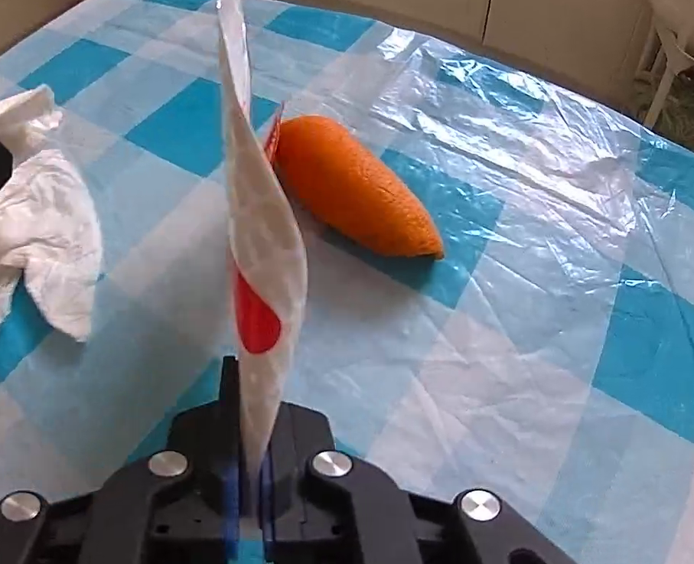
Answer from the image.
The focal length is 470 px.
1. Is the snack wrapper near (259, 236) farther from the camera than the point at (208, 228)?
no
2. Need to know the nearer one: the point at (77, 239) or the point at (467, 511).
point at (467, 511)
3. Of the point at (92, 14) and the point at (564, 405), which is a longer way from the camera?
point at (92, 14)
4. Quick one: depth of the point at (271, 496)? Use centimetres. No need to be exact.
8
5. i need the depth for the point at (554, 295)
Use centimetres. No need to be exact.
16
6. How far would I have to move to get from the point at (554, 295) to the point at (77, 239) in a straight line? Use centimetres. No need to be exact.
18
